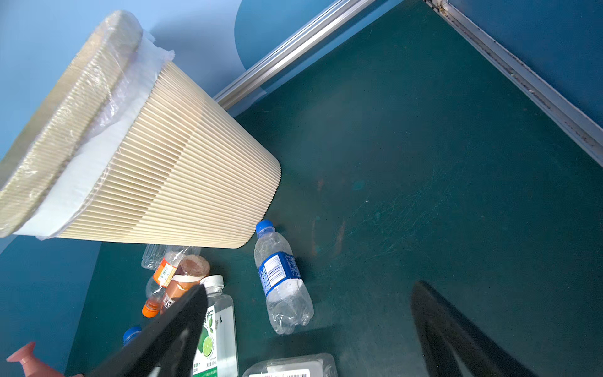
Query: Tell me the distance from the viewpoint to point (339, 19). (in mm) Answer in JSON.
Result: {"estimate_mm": 398}
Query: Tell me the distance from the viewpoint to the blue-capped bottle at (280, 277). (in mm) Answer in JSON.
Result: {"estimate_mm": 292}
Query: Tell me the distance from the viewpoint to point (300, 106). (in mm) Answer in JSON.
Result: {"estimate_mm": 475}
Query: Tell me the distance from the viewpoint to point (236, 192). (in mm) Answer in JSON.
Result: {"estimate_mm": 340}
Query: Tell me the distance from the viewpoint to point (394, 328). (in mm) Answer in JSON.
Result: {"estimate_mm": 252}
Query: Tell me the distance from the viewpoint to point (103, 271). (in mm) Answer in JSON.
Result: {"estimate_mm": 650}
